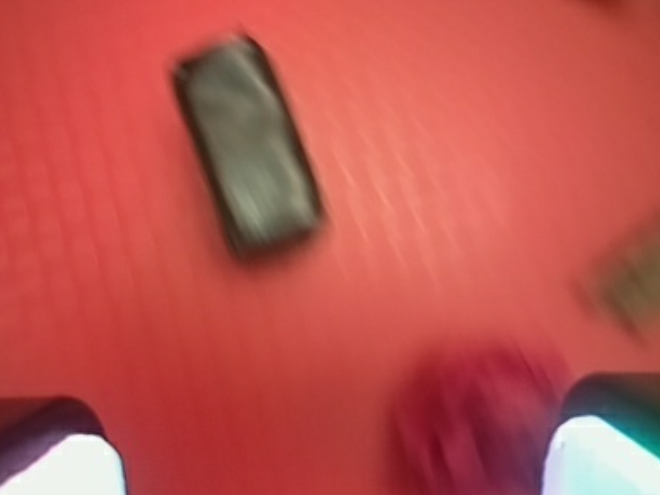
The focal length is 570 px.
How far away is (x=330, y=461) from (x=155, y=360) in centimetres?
6.0

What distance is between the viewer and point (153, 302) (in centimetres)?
16.9

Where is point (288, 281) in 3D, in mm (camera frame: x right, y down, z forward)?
(-13, 10, 174)

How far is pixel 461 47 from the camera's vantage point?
184mm

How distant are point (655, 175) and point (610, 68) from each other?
3.9cm

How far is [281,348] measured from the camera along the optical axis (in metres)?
0.17

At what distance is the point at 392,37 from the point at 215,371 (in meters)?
0.12

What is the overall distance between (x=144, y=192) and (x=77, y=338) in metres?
0.05

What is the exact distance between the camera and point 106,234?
16.8 centimetres

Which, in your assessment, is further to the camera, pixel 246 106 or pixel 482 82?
pixel 482 82

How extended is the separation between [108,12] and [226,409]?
0.13 m

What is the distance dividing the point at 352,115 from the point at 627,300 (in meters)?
0.11

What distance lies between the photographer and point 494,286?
0.18 meters

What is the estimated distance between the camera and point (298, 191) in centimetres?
14.2

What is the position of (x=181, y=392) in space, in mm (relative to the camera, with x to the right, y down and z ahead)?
(-44, 43, 168)

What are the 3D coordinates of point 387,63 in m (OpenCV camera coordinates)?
(0.018, -0.059, 0.181)

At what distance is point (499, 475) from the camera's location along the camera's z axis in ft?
0.50

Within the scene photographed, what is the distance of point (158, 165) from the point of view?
17.1 cm

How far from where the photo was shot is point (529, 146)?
0.608 feet
